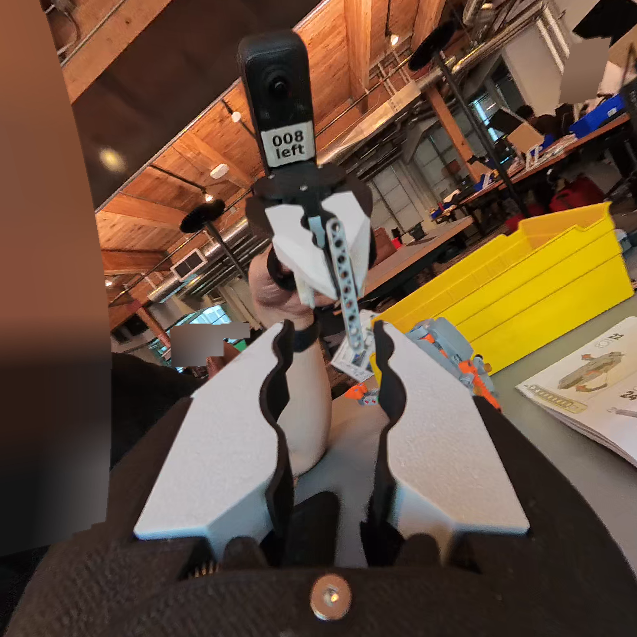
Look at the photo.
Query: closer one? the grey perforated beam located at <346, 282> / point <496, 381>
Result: grey perforated beam located at <346, 282>
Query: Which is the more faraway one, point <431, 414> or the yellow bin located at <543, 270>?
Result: yellow bin located at <543, 270>
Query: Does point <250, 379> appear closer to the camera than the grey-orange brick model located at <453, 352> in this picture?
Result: Yes
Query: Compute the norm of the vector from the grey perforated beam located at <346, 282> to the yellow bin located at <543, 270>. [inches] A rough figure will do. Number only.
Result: 11
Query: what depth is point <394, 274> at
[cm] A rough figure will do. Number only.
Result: 162
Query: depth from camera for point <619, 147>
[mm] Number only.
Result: 2417
